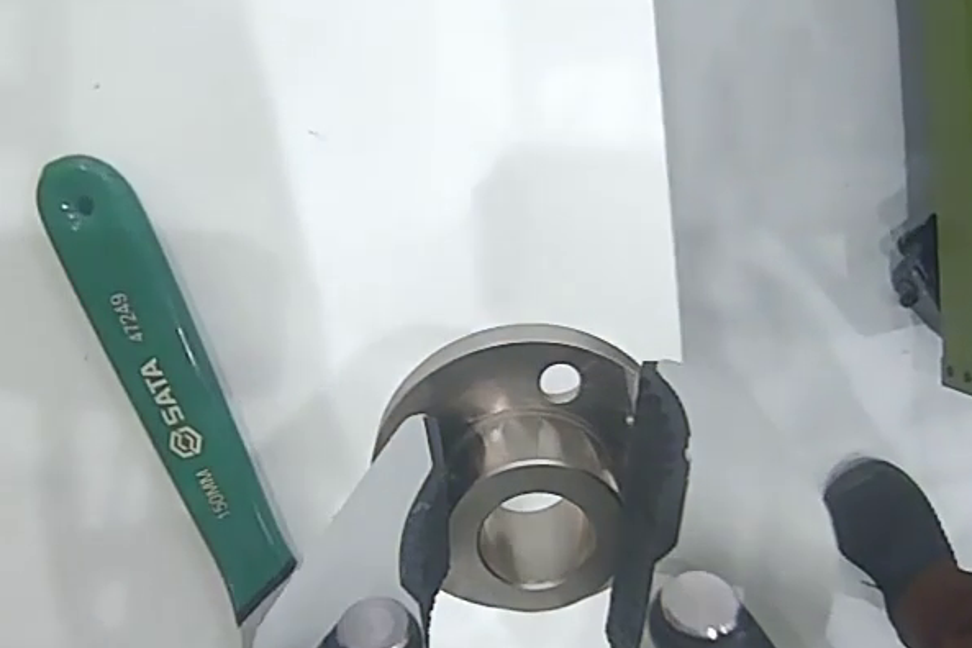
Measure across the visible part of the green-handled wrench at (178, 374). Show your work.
Physical size ≈ 2.0 cm
Endpoints: (129, 398), (210, 359)
Size in pixels = √((210 − 129)² + (398 − 359)²) = 90 px
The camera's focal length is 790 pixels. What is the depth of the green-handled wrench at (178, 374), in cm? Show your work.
Distance = focal length × physical size ÷ size in pixels = 790 × 2.0 ÷ 90 = 17.6 cm
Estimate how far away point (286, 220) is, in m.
0.181
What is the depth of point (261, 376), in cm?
19.2
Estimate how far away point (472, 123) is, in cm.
17.7
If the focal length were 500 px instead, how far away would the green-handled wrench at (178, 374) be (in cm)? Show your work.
Distance = focal length × physical size ÷ size in pixels = 500 × 2.0 ÷ 90 = 11.1 cm
